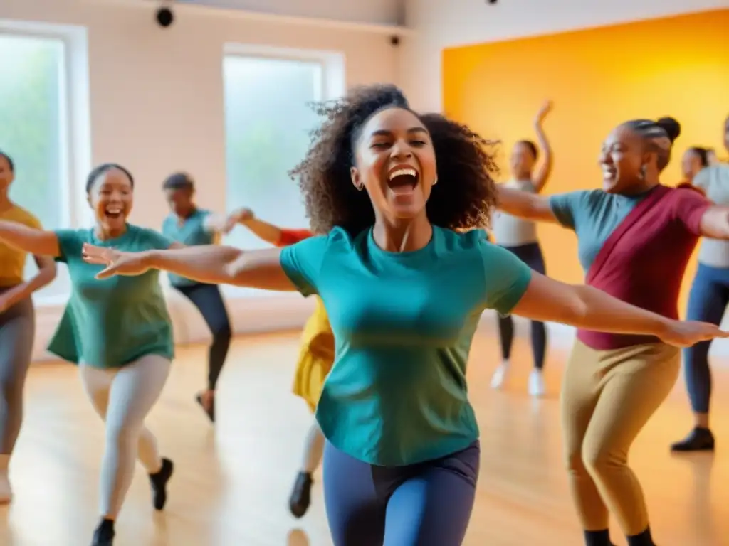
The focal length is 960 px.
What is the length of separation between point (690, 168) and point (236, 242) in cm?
481

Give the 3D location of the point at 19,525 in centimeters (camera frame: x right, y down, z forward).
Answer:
(-130, 95, 359)

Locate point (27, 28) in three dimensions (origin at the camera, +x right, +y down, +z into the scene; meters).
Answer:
(-2.65, -1.93, 7.51)

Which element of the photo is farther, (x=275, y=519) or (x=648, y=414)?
(x=275, y=519)

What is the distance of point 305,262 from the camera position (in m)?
1.96

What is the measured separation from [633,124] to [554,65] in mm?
5635

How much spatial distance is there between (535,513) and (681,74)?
4891 mm

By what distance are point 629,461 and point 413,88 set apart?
5.76m

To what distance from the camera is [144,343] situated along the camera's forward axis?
3314 mm

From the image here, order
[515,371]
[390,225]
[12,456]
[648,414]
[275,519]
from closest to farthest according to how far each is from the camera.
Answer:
1. [390,225]
2. [648,414]
3. [275,519]
4. [12,456]
5. [515,371]

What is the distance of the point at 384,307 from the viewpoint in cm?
180

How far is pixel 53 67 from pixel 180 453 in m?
4.40

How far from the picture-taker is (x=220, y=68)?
836 cm

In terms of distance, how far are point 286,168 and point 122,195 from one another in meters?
5.77

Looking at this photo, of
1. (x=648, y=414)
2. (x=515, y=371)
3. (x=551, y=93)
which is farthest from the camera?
(x=551, y=93)

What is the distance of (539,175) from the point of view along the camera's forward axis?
6148mm

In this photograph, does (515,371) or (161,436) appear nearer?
(161,436)

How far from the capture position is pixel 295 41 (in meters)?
8.85

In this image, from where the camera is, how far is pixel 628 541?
283cm

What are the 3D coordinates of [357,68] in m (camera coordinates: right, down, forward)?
(-0.07, -1.99, 9.30)

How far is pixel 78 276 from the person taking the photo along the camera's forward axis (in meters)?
3.26

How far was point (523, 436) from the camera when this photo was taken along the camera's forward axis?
16.0 feet

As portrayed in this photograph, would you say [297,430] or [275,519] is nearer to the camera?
[275,519]
